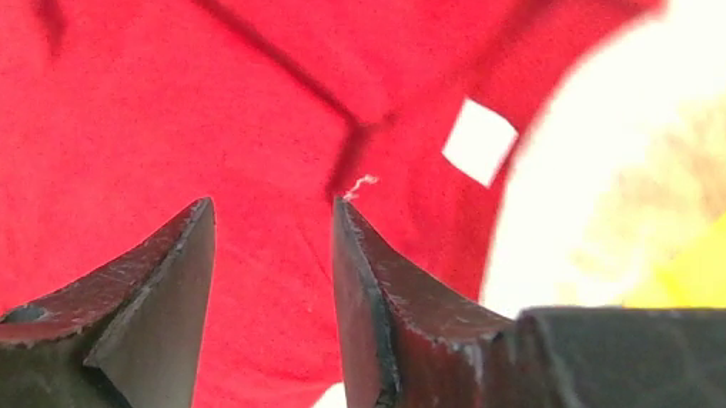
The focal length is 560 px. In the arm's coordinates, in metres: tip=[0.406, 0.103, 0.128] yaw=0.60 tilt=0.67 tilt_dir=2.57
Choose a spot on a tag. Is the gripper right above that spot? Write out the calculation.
Tag: pixel (481, 139)
Going straight down, the gripper lands at: (352, 124)
Error right in the picture ≈ 0.055 m
Error up in the picture ≈ -0.005 m
Picture right, in the arm's axes = (cos(yaw), sin(yaw)) = (cos(0.60), sin(0.60)) = (0.825, 0.565)
Picture up, in the arm's axes = (-sin(yaw), cos(yaw)) = (-0.565, 0.825)
Move = error right × picture right + error up × picture up = 0.055 × (0.825, 0.565) + (-0.005) × (-0.565, 0.825) = (0.048, 0.027) m
New position = tip + move = (0.406, 0.103) + (0.048, 0.027) = (0.454, 0.130) m
Distance to move = √(0.048² + 0.027²) = 0.055 m
Lined up (within 0.02 m)? 0.055 ≥ 0.02, so no
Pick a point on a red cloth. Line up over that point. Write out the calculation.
Red cloth: pixel (106, 13)
Going straight down, the gripper lands at: (352, 124)
Error right in the picture ≈ -0.125 m
Error up in the picture ≈ 0.046 m
Picture right, in the arm's axes = (cos(yaw), sin(yaw)) = (cos(0.60), sin(0.60)) = (0.825, 0.565)
Picture up, in the arm's axes = (-sin(yaw), cos(yaw)) = (-0.565, 0.825)
Move = error right × picture right + error up × picture up = -0.125 × (0.825, 0.565) + 0.046 × (-0.565, 0.825) = (-0.129, -0.033) m
New position = tip + move = (0.406, 0.103) + (-0.129, -0.033) = (0.277, 0.070) m
Distance to move = √((-0.129)² + (-0.033)²) = 0.133 m
Already lined up (within 0.02 m)? 0.133 ≥ 0.02, so no
